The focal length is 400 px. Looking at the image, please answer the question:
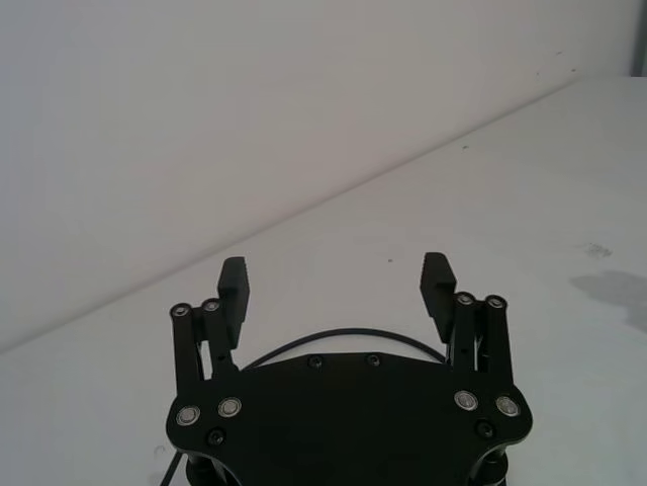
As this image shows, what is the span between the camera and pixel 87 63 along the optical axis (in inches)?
14.18

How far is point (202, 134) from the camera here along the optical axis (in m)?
0.437

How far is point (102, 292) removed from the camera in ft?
1.532

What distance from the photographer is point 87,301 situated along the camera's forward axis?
463 mm

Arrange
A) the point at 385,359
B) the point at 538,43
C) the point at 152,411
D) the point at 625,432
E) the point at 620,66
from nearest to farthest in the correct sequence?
the point at 385,359 → the point at 625,432 → the point at 152,411 → the point at 538,43 → the point at 620,66

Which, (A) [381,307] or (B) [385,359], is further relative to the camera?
(A) [381,307]

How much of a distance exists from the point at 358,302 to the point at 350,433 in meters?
0.279

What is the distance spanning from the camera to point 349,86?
494 mm

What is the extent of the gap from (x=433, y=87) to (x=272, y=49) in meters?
0.243

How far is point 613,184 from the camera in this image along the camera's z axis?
0.424 m

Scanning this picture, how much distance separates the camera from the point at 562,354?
0.910ft

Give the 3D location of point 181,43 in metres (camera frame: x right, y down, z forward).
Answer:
(-0.140, -0.200, 0.388)

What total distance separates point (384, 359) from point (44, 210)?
1.373 ft

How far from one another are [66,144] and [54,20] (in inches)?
4.14

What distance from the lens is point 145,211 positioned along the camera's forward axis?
446 mm

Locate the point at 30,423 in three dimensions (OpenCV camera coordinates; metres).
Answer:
(-0.256, 0.154, 0.345)

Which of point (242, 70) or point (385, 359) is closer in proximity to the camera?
point (385, 359)
